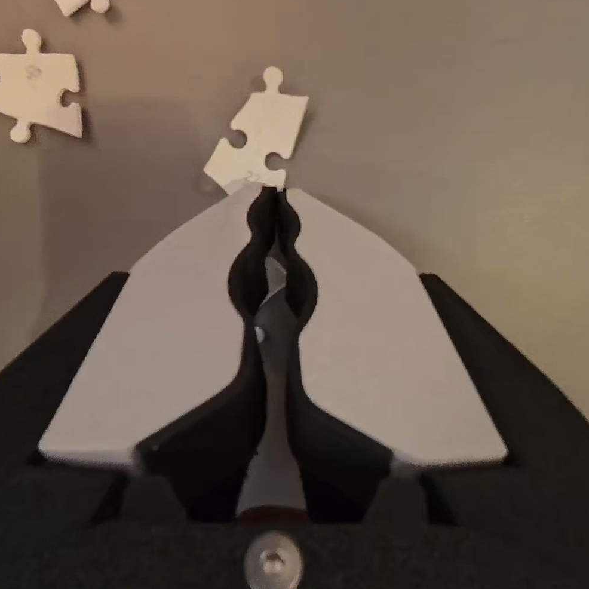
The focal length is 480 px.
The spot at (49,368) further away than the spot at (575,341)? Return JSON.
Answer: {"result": false}
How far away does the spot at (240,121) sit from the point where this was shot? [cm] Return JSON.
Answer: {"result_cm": 13.8}
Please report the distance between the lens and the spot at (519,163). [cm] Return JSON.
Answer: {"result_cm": 13.6}
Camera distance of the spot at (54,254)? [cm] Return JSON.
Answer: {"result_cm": 15.2}
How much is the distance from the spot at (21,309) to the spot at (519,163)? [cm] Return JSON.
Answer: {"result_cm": 16.1}
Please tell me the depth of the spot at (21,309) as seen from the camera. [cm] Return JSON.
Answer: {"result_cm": 15.6}
